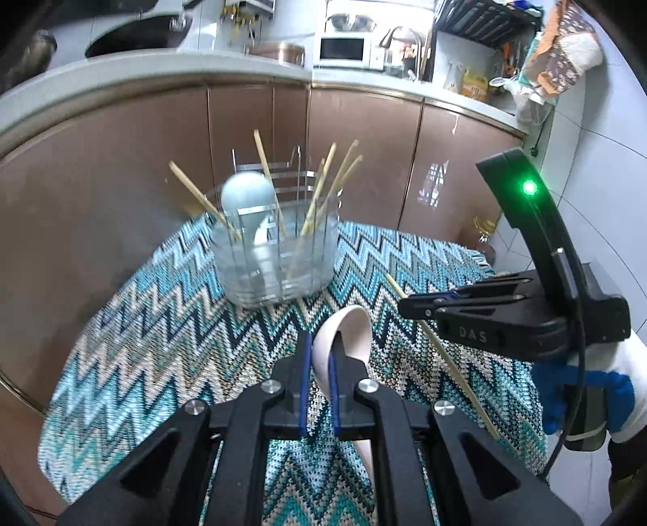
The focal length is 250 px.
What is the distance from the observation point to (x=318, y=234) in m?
0.255

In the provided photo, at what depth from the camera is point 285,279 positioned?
10.72 inches

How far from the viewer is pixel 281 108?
650 mm

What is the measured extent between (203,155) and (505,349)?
0.529 m

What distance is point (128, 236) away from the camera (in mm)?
297

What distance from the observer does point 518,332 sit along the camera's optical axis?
0.305ft

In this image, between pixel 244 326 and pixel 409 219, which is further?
pixel 409 219

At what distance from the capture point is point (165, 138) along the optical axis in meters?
0.307

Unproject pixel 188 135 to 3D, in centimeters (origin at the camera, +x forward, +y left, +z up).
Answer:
(35.3, 23.8, 24.7)

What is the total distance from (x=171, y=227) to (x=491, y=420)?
0.553m

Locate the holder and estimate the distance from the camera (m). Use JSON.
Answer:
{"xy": [279, 259], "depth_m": 0.251}

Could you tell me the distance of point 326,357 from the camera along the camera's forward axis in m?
0.109

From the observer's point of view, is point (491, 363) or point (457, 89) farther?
point (457, 89)

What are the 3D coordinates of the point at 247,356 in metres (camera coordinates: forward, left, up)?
(0.248, 0.078, -0.089)

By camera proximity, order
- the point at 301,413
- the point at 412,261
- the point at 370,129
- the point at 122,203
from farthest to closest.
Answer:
1. the point at 370,129
2. the point at 412,261
3. the point at 122,203
4. the point at 301,413

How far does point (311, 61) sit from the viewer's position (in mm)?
1093

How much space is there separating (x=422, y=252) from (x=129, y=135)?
51.5 centimetres

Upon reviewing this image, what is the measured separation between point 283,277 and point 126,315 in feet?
0.767
